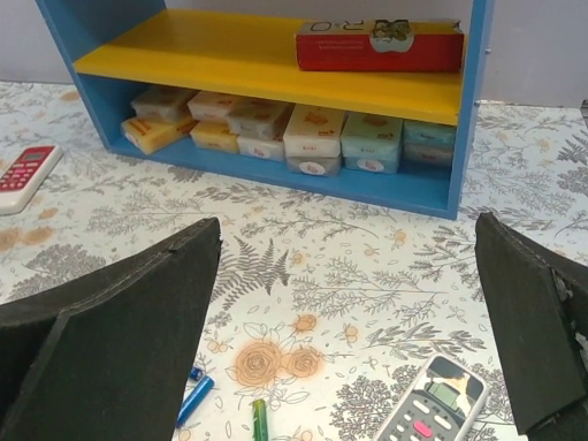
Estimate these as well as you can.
Sideways, where's the remote control at (438,407) compared to the fingertips?
[a] 7.0 centimeters to the right
[b] 7.0 centimeters to the left
-> a
